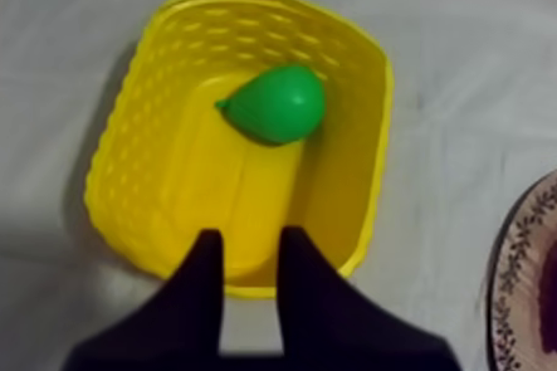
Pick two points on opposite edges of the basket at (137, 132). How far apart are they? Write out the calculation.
Physical size ≈ 19.2 cm
Opposite edges: (113, 108), (379, 176)
Size in the image = √((379 − 113)² + (176 − 108)²) = 275 px
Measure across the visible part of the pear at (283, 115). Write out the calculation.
Physical size ≈ 6.6 cm
Opposite edges: (258, 76), (299, 140)
Size in the image = √((299 − 258)² + (140 − 76)²) = 76 px
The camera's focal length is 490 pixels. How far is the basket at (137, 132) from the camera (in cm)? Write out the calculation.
Depth = focal length × physical size / size in the image = 490 × 19.2 / 275 = 34.2 cm
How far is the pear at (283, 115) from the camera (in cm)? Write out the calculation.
Depth = focal length × physical size / size in the image = 490 × 6.6 / 76 = 42.6 cm
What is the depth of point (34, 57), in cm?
47.8
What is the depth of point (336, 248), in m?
0.328
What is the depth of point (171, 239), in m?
0.410
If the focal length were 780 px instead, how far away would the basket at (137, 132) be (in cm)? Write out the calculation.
Depth = focal length × physical size / size in the image = 780 × 19.2 / 275 = 54.5 cm
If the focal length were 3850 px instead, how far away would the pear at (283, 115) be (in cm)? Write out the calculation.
Depth = focal length × physical size / size in the image = 3850 × 6.6 / 76 = 334.3 cm
